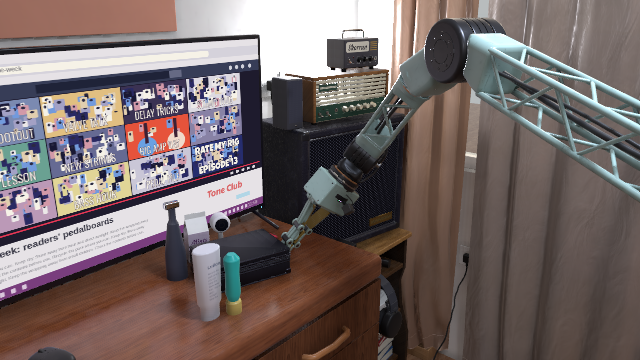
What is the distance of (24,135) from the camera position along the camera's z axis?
1141 mm

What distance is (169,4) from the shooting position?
5.084 feet

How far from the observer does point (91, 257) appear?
1318mm

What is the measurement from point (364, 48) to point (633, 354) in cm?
135.0

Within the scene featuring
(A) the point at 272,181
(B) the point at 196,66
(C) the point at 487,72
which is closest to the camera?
(C) the point at 487,72

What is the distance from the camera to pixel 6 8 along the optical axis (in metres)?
1.231

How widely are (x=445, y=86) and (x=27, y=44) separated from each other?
98.1 centimetres

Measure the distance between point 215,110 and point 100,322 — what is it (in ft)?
2.075

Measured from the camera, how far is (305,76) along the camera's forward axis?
67.91 inches

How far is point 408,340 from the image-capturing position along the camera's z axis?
7.537 feet

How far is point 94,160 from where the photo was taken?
1273 millimetres

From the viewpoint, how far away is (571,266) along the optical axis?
1.801 m

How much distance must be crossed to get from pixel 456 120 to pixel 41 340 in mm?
1512

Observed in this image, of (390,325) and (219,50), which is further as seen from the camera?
(390,325)

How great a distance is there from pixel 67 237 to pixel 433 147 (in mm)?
1315

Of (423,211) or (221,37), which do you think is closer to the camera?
(221,37)

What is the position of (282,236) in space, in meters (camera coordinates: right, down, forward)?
(-0.102, 0.154, 1.478)

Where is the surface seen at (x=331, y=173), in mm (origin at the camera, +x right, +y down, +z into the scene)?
(30, -17, 1425)

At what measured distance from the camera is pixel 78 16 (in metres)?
1.359

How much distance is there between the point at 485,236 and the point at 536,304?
30.4cm

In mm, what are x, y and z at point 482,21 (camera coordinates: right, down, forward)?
(299, -292, 997)

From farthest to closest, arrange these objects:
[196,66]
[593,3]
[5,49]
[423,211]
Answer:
1. [423,211]
2. [593,3]
3. [196,66]
4. [5,49]

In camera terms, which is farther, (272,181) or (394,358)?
(394,358)
